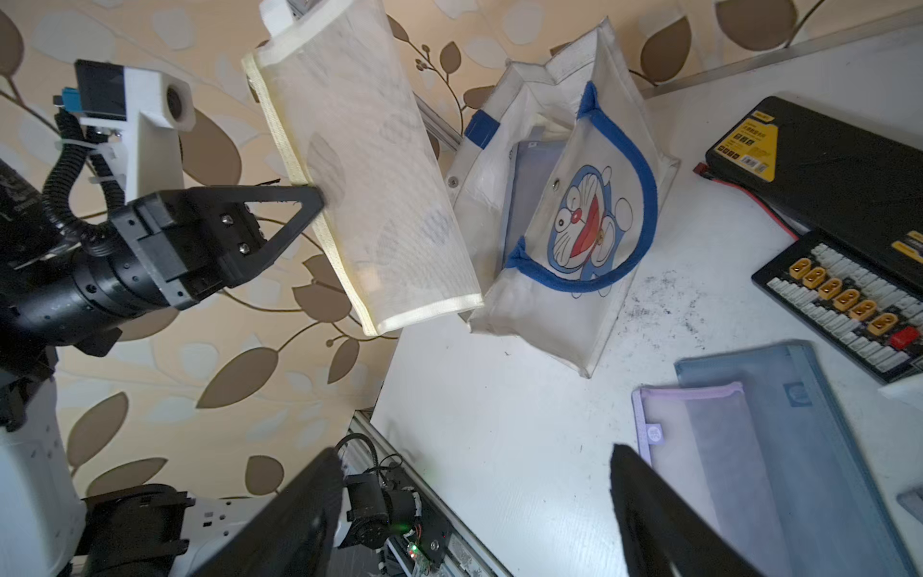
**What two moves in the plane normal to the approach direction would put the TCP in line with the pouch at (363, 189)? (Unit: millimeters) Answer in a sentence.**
Centering the claw on the pouch at (363, 189) means moving it 88 mm left and 34 mm up.

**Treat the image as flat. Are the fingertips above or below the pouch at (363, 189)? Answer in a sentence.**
In the image, the fingertips are below the pouch at (363, 189).

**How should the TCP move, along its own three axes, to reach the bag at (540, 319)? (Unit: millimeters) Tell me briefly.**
It's 83 mm right, 119 mm down and 264 mm forward.

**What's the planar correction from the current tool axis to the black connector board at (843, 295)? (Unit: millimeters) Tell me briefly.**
Move the gripper 337 mm right and 52 mm down.

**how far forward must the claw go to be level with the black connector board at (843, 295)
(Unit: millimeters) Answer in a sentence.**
To be level with the black connector board at (843, 295), the gripper must still advance 196 mm.

